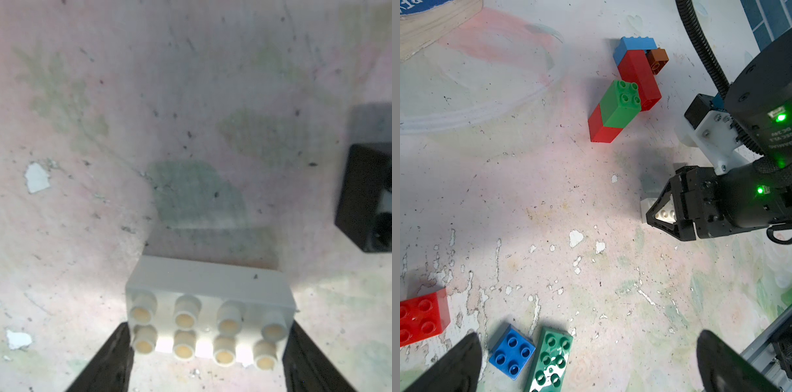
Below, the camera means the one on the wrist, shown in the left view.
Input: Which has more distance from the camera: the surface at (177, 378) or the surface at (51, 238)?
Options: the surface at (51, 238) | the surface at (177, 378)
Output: the surface at (177, 378)
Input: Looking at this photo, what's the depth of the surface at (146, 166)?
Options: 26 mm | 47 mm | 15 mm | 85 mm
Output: 85 mm
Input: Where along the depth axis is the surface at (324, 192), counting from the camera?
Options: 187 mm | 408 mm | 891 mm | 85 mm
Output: 85 mm
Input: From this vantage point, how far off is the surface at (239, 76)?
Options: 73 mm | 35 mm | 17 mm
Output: 73 mm
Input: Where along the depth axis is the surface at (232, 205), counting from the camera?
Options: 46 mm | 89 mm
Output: 89 mm
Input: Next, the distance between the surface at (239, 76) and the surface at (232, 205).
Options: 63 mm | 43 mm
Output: 43 mm
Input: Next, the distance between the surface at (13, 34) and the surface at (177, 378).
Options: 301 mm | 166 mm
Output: 166 mm
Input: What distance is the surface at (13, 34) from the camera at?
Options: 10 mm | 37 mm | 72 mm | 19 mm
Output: 72 mm
